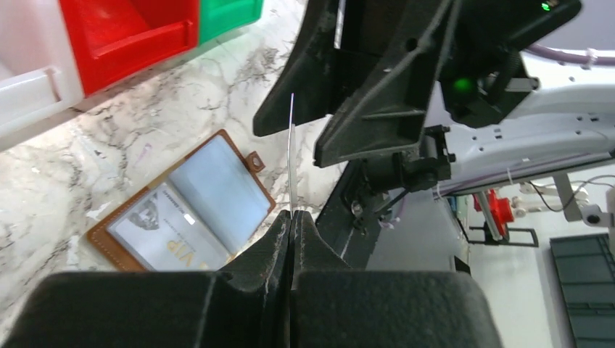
Out of the surface at (221,24) and the surface at (251,107), which one is the farther away?
The surface at (251,107).

I want to know how far the surface at (581,27) is from the camera. Answer in mm.
537 millimeters.

How long would a straight line from the surface at (497,235) to the surface at (221,24) be? Answer in mm.
1553 millimeters.

What's the depth to the surface at (42,122)? Answer in mm.
211 millimeters.

Which one is more in the foreground, the surface at (129,212) or the surface at (347,163)?
The surface at (129,212).

